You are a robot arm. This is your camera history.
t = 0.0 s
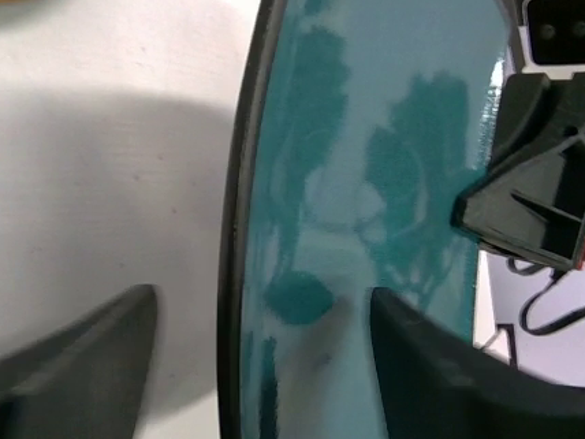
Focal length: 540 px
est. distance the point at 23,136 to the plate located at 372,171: 124 millimetres.
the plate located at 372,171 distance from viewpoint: 143 millimetres.
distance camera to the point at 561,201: 265 millimetres.
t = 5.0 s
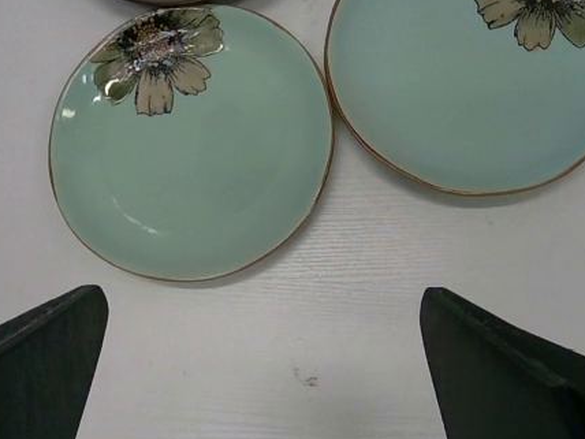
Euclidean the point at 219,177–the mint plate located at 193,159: 23 millimetres.
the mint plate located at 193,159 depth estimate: 374 millimetres.
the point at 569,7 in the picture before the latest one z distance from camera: 291 millimetres.
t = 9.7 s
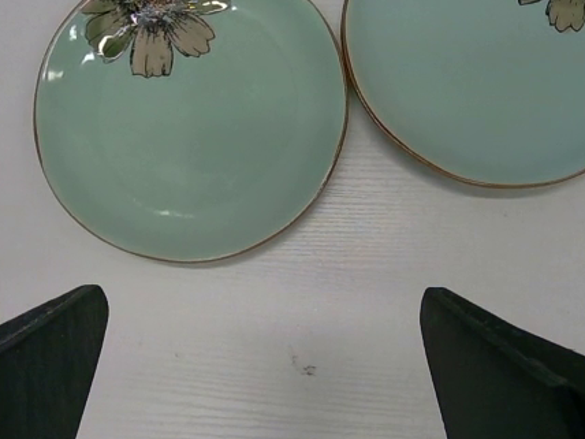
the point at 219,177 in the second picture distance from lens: 369 millimetres.
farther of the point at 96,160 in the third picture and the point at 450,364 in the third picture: The point at 96,160 in the third picture.
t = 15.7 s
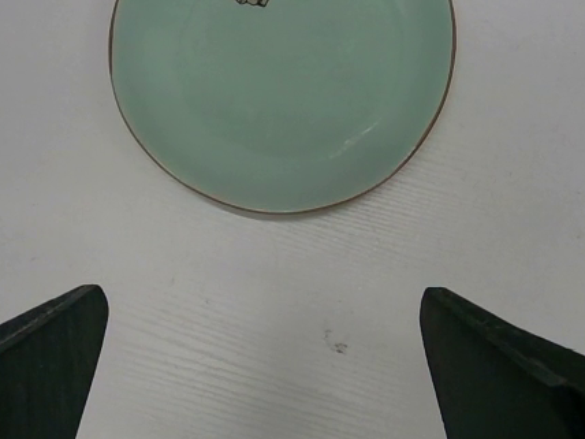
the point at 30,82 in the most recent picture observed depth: 331 millimetres.
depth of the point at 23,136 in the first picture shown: 185 millimetres.
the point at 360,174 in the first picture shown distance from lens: 136 millimetres.
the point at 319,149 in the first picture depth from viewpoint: 115 millimetres.
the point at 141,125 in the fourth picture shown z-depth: 313 millimetres.
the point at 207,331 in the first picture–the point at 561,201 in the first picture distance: 184 millimetres.
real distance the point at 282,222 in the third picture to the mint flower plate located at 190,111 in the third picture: 96 millimetres.
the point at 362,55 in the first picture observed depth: 129 millimetres.
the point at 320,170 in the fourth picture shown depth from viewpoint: 320 millimetres.
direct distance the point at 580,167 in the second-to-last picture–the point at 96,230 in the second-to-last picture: 292 millimetres.
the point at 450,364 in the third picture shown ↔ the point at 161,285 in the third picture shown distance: 247 millimetres.
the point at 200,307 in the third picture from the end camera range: 358 millimetres.
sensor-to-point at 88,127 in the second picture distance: 380 millimetres.
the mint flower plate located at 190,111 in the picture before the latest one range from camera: 346 millimetres.
